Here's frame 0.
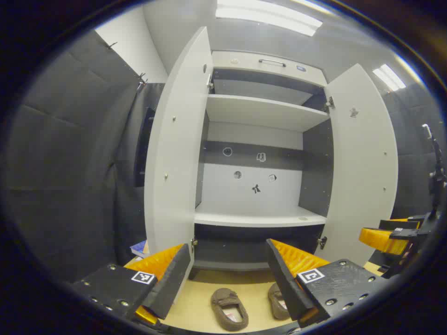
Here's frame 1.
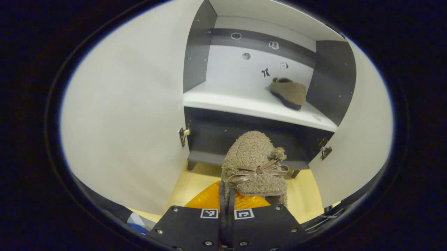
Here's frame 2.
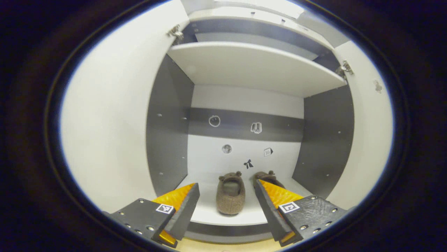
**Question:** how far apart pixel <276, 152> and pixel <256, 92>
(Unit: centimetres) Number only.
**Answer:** 23.4

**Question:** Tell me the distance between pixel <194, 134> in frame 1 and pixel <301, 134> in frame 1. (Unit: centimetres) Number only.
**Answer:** 48.9

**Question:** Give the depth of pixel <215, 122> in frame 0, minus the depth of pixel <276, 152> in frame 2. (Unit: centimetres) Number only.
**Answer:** 39.4

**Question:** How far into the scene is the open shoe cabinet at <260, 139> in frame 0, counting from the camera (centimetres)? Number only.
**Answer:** 74.0

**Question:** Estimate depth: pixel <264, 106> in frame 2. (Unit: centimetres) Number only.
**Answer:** 33.5

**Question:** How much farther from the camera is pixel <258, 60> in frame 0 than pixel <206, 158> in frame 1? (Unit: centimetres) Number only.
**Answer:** 16.4

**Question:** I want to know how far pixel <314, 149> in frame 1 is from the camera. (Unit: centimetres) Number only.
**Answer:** 33.8

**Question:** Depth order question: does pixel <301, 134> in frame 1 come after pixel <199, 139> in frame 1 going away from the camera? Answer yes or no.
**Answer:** yes

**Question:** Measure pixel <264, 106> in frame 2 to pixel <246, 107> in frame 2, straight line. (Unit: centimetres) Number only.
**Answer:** 5.9

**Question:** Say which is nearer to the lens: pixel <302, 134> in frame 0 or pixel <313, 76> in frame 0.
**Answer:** pixel <313, 76> in frame 0

